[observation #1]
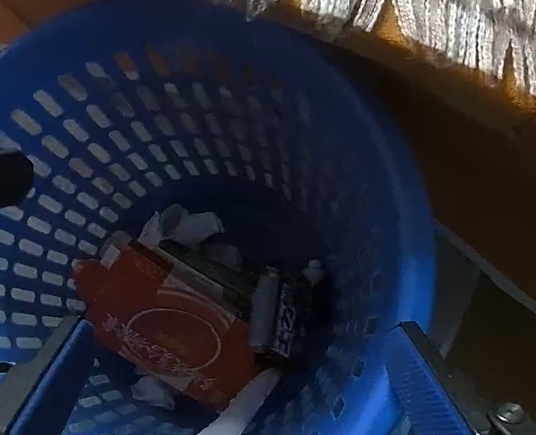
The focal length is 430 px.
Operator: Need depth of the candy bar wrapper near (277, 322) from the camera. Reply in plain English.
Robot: Approximately 32.1 cm.
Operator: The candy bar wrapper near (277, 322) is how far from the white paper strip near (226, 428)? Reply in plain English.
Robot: Best guess: 10.4 cm.
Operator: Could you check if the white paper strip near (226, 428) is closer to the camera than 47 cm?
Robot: Yes.
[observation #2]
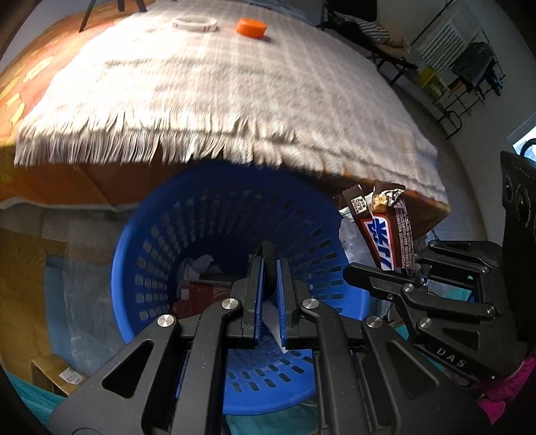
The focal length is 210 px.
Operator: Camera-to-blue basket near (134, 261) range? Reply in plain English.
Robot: About 15.1 cm from the camera.
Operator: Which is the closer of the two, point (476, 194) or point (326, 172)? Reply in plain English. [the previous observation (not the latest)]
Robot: Pretty sure it's point (476, 194).
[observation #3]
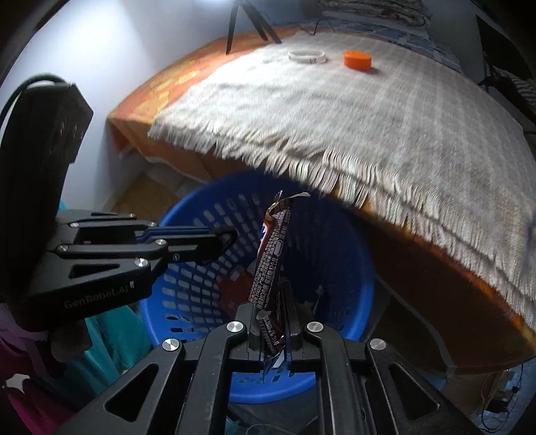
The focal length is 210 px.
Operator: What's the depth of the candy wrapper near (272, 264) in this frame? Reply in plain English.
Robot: Looks like 8.1 cm.
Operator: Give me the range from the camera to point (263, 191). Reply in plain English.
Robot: It's 25.7 cm away.
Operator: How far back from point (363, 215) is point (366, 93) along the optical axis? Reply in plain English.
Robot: I'd say 4.6 cm.
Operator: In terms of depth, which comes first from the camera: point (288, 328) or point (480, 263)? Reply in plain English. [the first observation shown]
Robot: The nearer one is point (480, 263).
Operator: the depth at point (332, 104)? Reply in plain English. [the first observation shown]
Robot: Roughly 16.3 cm.
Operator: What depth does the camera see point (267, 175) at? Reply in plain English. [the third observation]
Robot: Point (267, 175) sits about 22.9 cm away.
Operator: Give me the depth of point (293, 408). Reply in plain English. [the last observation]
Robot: Estimated at 30.1 cm.
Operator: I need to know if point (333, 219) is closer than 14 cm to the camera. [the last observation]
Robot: No.
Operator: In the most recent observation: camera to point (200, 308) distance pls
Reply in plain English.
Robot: Its depth is about 29.9 cm.
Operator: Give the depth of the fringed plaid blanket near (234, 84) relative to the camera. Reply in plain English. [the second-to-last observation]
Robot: It's about 17.3 cm away.
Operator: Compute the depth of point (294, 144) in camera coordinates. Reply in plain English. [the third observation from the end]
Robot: About 23.9 cm from the camera.
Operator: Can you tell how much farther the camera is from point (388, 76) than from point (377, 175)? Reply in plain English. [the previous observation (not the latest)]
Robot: 136.5 cm farther.
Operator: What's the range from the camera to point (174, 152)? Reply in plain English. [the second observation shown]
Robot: Estimated at 13.0 cm.
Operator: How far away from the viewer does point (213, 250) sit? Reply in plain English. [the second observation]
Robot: It's 37.2 cm away.
